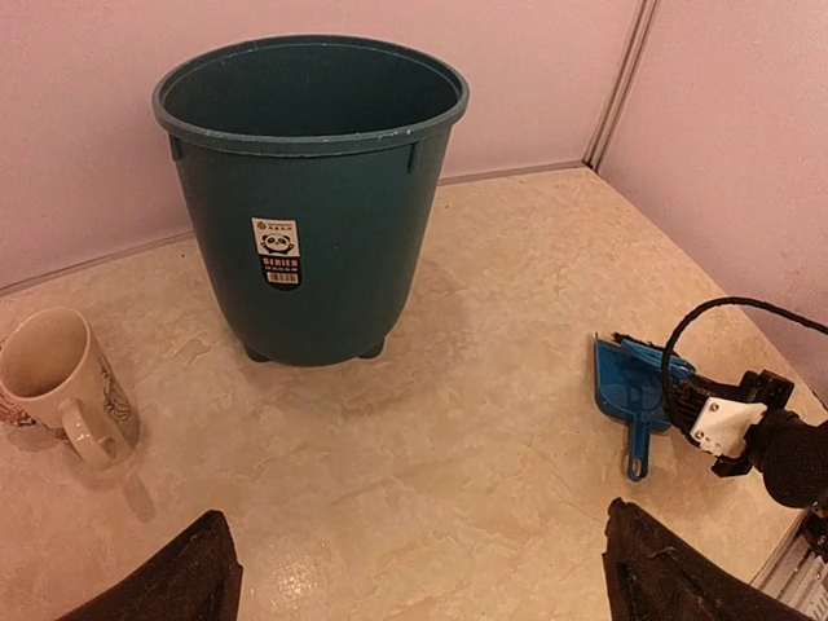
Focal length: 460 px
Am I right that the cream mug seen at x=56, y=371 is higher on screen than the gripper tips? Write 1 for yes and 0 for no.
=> 1.
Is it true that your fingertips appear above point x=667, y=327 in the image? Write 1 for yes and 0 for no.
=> 0.
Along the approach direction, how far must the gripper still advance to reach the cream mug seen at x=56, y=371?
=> About 20.3 centimeters.
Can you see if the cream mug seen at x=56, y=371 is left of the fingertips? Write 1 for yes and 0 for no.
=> 1
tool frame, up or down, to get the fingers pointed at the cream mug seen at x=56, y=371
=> Down.
